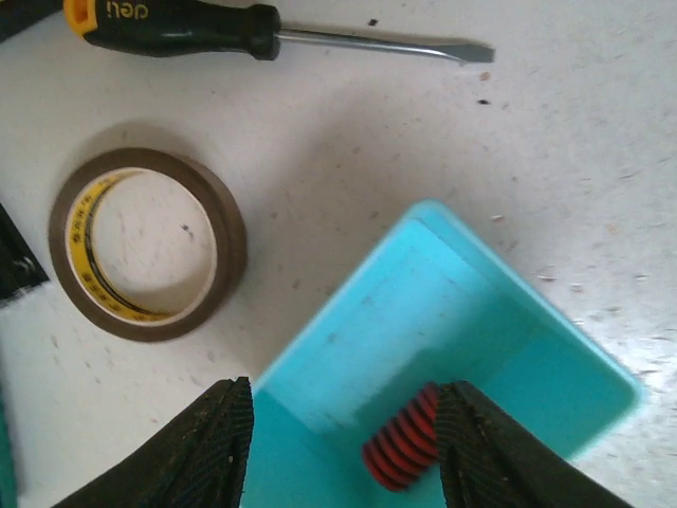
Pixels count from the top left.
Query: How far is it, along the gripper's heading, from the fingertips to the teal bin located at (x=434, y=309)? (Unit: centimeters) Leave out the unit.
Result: 11.1
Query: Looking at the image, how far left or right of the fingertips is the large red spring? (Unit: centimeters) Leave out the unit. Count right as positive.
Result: 2.7
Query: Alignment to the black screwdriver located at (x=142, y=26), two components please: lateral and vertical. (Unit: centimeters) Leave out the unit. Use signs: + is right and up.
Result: -9.1, 8.6
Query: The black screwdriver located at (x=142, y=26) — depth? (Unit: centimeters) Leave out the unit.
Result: 17.8
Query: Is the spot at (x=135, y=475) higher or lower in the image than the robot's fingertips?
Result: lower
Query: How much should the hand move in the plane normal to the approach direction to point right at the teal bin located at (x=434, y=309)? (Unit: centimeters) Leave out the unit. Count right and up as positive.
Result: 4.4, -4.4
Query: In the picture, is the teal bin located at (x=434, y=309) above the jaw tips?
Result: yes
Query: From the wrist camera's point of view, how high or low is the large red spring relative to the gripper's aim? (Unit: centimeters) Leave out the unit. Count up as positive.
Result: -11.2
